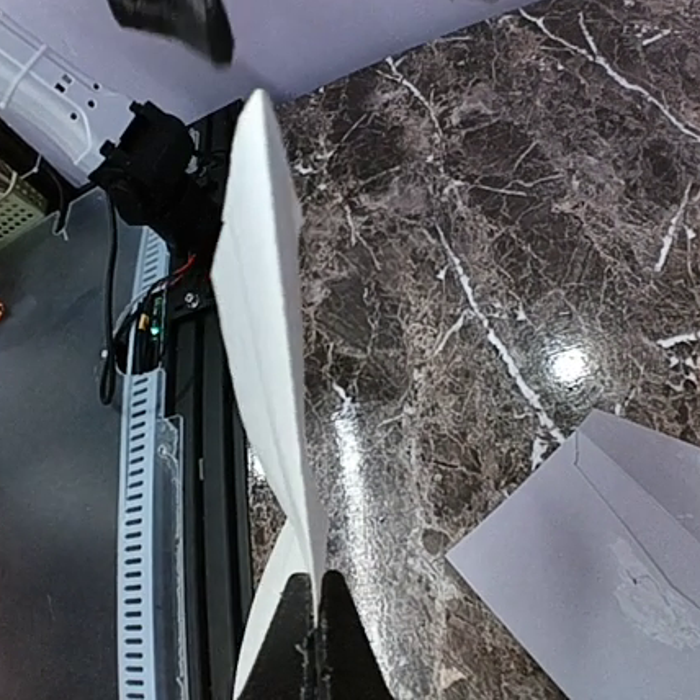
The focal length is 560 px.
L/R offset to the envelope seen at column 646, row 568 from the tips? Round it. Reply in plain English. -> The lateral move that lines the hand up with the envelope seen at column 646, row 568 is 18 centimetres right.
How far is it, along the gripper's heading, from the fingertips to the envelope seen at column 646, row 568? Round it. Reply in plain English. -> For the fingertips to be even with the envelope seen at column 646, row 568, the arm must advance 10 centimetres.
